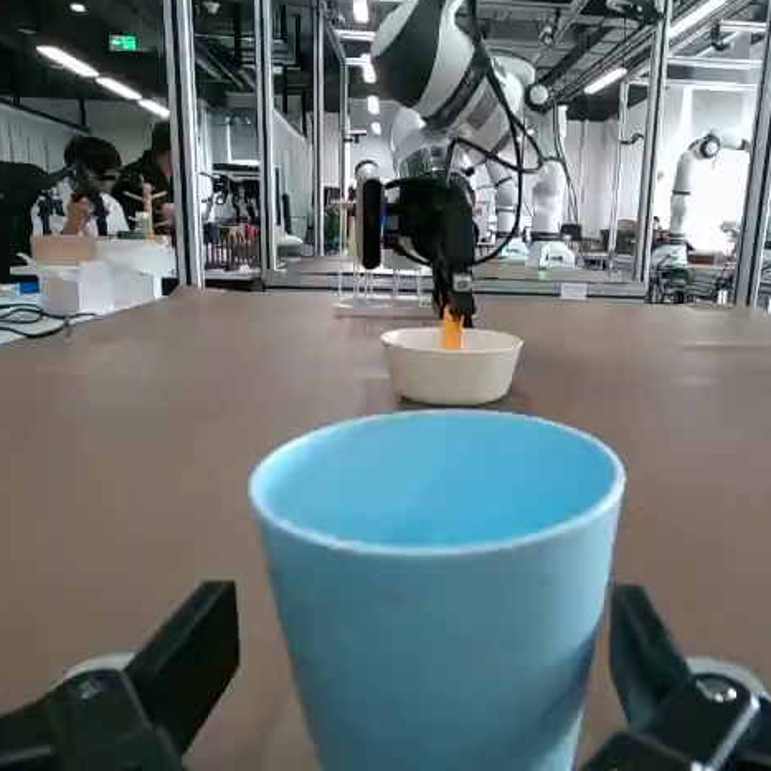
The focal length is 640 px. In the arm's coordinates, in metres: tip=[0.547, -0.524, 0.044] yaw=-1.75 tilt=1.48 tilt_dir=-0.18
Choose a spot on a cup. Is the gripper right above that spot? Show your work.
Cup: pixel (436, 590)
Where the gripper would land: (426, 764)
Gap right in the picture ≈ 0.004 m
Gap up in the picture ≈ -0.046 m, ignoring height (the point only appears above the landing spot because of the viewpoint)
Picture right, in the arm's axes = (cos(yaw), sin(yaw)) = (cos(-1.75), sin(-1.75)) = (-0.178, -0.984)
Picture up, in the arm's axes = (-sin(yaw), cos(yaw)) = (0.984, -0.178)
Move = gap right × picture right + gap up × picture up = 0.004 × (-0.178, -0.984) + (-0.046) × (0.984, -0.178) = (-0.046, 0.004) m
New position = tip + move = (0.547, -0.524) + (-0.046, 0.004) = (0.501, -0.520) m
Distance to move = √((-0.046)² + 0.004²) = 0.046 m
Lined up (within 0.02 m)? 0.046 ≥ 0.02, so no
